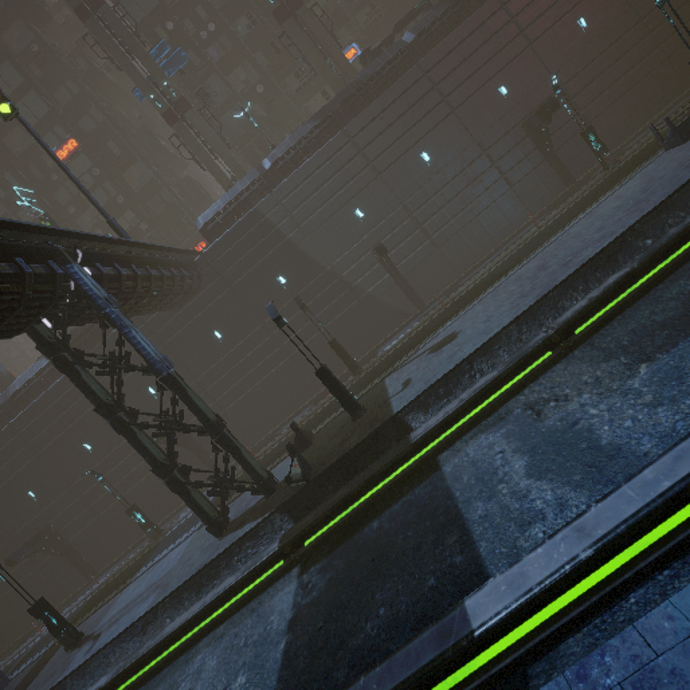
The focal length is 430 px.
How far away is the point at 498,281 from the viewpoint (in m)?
19.2

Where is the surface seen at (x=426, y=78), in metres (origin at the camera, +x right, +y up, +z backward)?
(5.04, 16.48, -25.93)

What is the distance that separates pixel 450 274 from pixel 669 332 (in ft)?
62.9

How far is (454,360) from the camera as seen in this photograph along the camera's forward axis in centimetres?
1443

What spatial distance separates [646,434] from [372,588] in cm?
627

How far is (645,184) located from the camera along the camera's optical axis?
51.1 ft

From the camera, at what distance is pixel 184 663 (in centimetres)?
1283

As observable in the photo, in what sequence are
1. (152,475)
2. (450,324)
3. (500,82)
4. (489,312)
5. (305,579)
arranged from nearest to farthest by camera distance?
(305,579) < (489,312) < (450,324) < (500,82) < (152,475)

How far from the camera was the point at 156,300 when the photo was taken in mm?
23177

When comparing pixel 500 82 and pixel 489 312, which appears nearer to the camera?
pixel 489 312

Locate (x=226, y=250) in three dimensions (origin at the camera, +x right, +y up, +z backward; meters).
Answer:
(-7.74, 6.24, -28.14)

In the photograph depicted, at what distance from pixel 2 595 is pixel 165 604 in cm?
2694

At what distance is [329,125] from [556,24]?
1506 centimetres

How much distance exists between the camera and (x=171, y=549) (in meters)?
21.1

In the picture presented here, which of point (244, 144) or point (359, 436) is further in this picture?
point (244, 144)

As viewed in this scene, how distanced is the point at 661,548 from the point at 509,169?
26031mm

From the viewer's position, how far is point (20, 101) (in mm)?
36266

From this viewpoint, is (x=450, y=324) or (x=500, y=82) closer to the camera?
(x=450, y=324)

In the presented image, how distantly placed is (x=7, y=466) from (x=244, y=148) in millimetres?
29808

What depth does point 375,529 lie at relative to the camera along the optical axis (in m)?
11.4

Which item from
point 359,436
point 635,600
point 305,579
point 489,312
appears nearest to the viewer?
point 635,600

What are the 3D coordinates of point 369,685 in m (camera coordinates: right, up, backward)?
(0.37, -4.89, -6.33)

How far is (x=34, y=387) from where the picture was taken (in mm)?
30211
